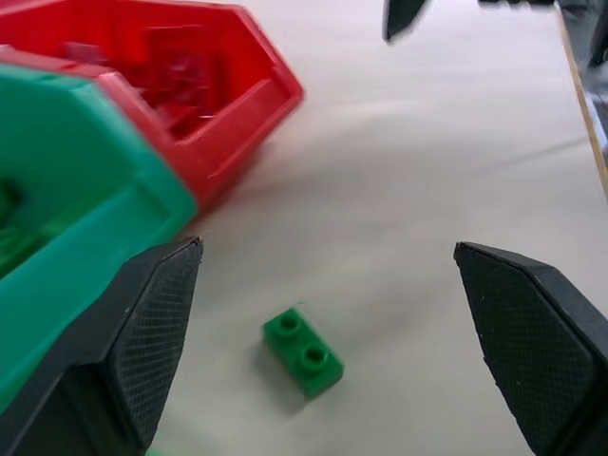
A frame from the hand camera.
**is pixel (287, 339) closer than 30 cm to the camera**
yes

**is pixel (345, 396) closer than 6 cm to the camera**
no

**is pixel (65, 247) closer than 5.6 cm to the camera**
no

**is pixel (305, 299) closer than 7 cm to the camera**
no

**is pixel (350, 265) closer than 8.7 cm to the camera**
no

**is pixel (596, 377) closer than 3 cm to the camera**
no

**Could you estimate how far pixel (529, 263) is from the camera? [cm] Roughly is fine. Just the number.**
8

